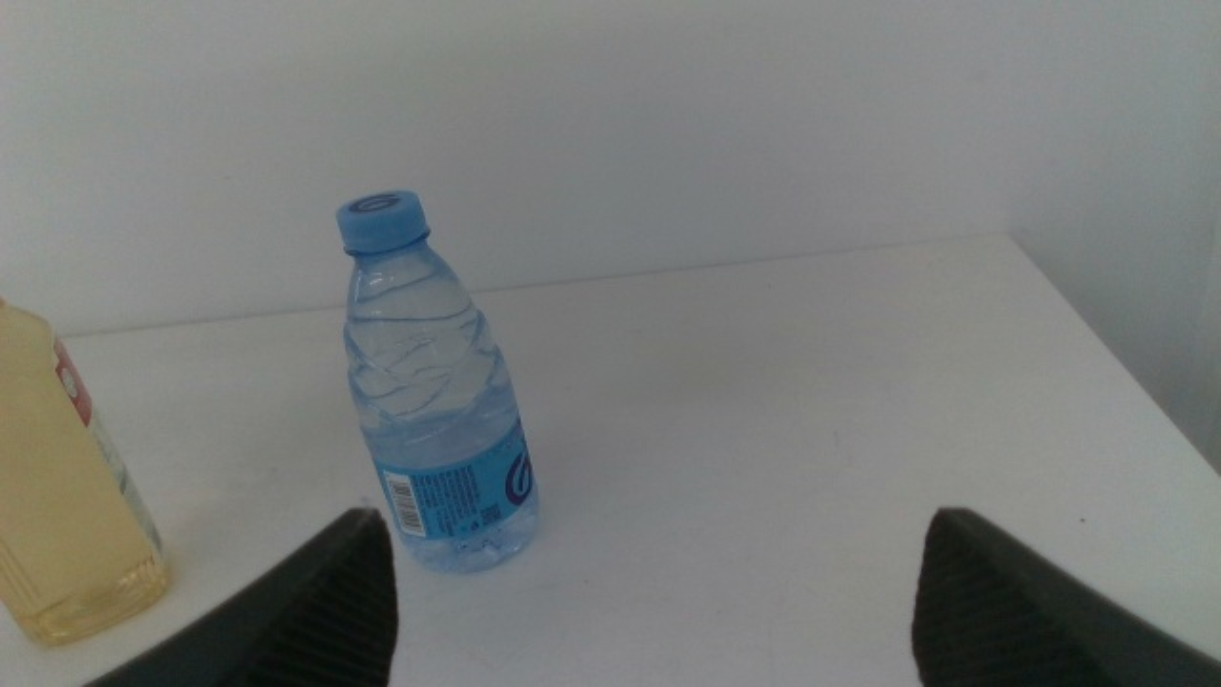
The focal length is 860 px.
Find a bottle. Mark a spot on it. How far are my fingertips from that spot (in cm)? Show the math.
Where the fingertips would meet: pixel (658, 573), depth ≈ 11.9 cm
Bottle: pixel (430, 384), depth ≈ 34.0 cm
Forward = object depth - fingertip depth = 34.0 - 11.9 = 22.1 cm
Right of the fingertips ≈ -7.8 cm
Down from the fingertips ≈ -1.5 cm
Straight-line distance = √(forward² + right² + down²) = √(22.1² + (-7.8)² + (-1.5)²) = 23.5 cm
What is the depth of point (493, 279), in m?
0.66
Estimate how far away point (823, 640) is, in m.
0.33
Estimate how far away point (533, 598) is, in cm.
36.8
